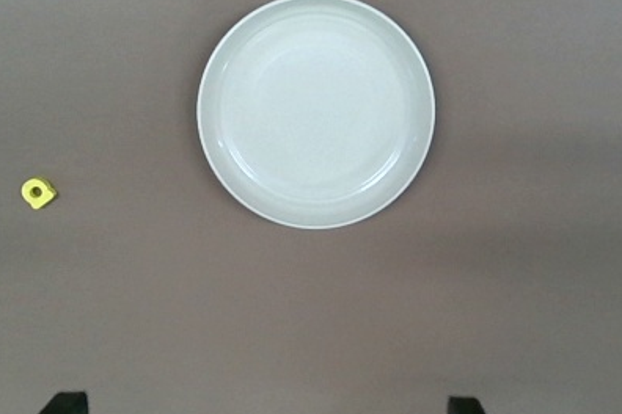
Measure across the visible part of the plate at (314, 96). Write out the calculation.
Actual size: about 19.8 cm
Edge pixels: (197, 111), (434, 111)
Size in pixels = 434 - 197 = 237 px
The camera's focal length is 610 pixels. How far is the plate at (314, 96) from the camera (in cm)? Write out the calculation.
Depth = focal length * actual size / size in pixels = 610 * 19.8 / 237 = 51.0 cm
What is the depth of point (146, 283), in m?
0.58
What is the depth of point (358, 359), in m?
0.60
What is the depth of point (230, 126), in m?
0.52
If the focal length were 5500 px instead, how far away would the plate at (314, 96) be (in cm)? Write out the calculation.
Depth = focal length * actual size / size in pixels = 5500 * 19.8 / 237 = 459.5 cm
